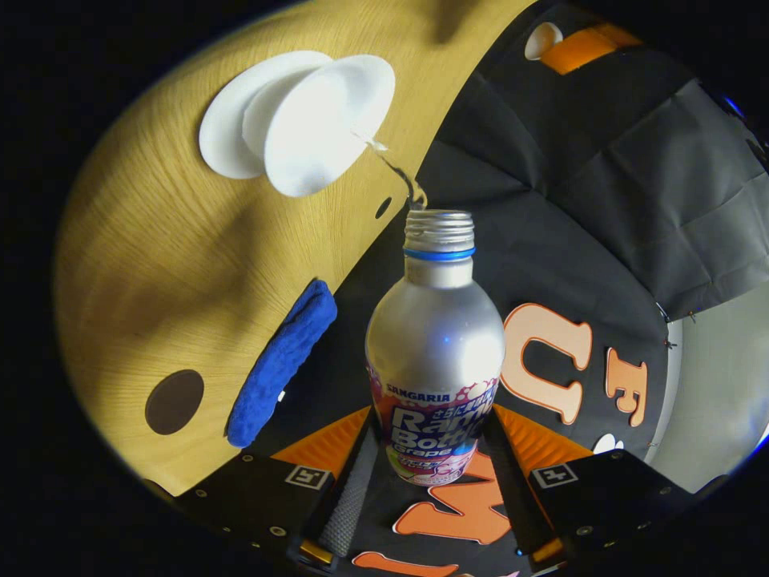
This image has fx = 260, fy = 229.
depth from camera for the bottle
(1) 9.1 cm
(2) 5.4 cm
(1)
Could you tell me whether the bottle would fit into a gap 2.6 cm wide?
(1) No
(2) Yes
(1)
